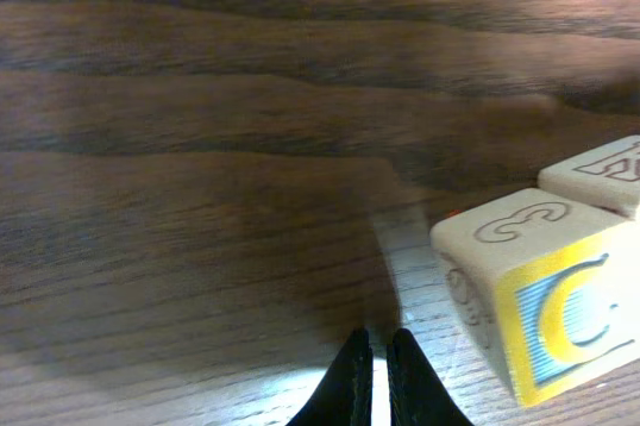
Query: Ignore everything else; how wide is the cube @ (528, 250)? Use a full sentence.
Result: Width-wise, the cube @ (528, 250) comes in at 3.3 centimeters.
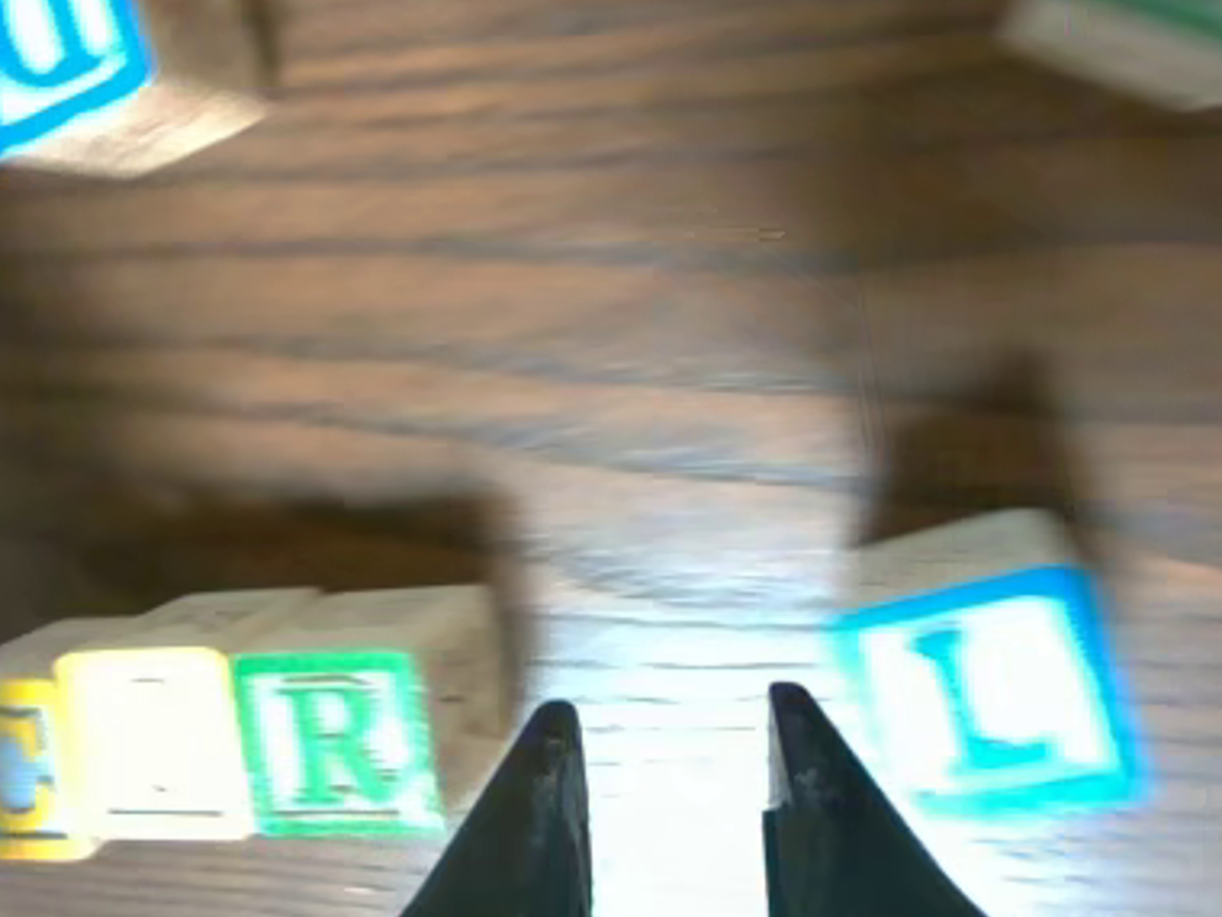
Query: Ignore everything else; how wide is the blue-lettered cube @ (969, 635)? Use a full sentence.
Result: Width-wise, the blue-lettered cube @ (969, 635) comes in at 2.9 centimeters.
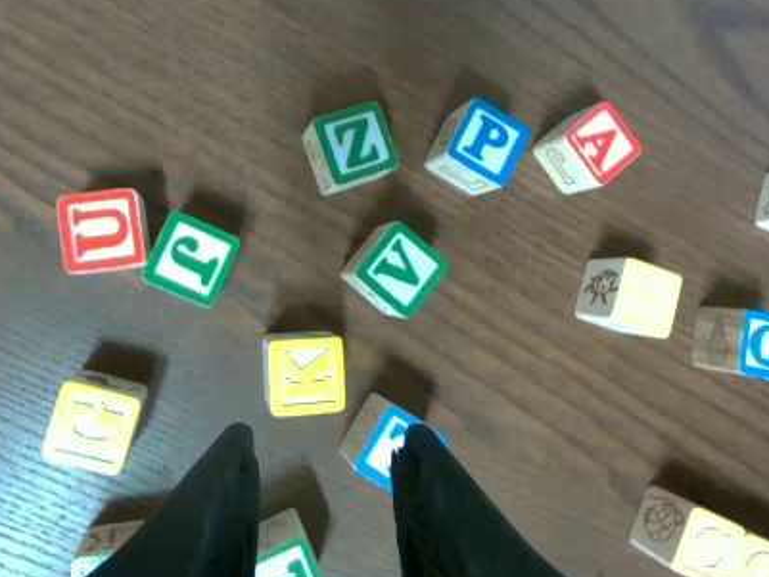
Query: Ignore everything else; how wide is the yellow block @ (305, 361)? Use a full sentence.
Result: Width-wise, the yellow block @ (305, 361) comes in at 3.1 centimeters.
